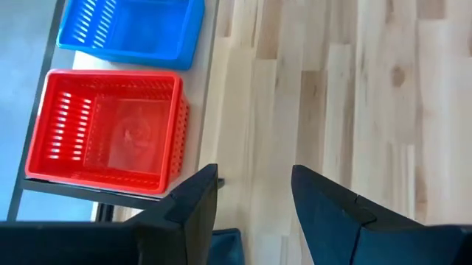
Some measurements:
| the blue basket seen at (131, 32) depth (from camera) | 32 centimetres |
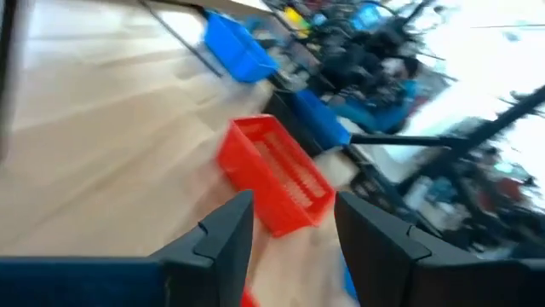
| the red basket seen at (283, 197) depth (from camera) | 31 centimetres |
